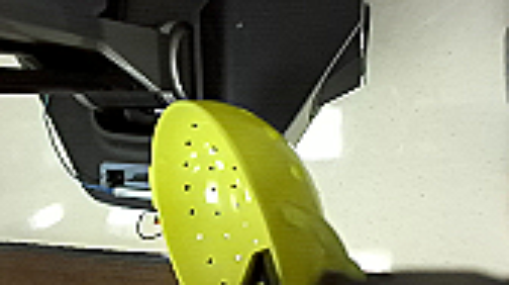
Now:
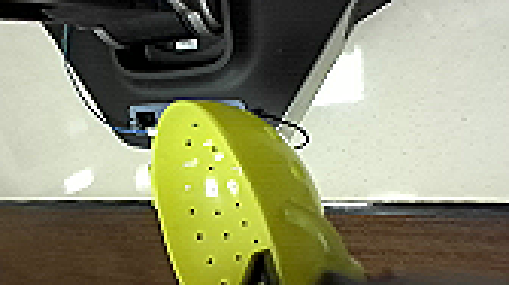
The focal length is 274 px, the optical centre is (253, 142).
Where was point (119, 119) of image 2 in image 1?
[90, 174]
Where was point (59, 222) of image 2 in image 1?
[11, 268]
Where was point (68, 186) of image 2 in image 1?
[29, 229]
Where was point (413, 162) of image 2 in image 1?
[377, 232]
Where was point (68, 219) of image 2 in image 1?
[22, 266]
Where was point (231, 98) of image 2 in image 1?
hidden
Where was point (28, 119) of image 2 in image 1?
[1, 156]
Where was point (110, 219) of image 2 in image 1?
[68, 269]
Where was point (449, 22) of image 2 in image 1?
[406, 108]
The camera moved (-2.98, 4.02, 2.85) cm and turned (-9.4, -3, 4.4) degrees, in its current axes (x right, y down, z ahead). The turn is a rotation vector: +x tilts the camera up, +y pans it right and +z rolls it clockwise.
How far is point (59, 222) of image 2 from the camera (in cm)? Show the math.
Match in image 1: (11, 268)
Lens distortion: small
Corrected for the turn = (11, 268) rotated by (9.4, 3, -4.4) degrees = (57, 229)
Parallax in y = 229 - 222 = 7 px, too small to triangulate
Depth by eye: about 120.9 cm
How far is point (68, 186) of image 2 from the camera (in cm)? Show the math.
Match in image 1: (29, 229)
Lens distortion: small
Corrected for the turn = (29, 229) rotated by (9.4, 3, -4.4) degrees = (65, 194)
Parallax in y = 194 - 186 = 8 px, too small to triangulate
Depth by eye: about 114.3 cm
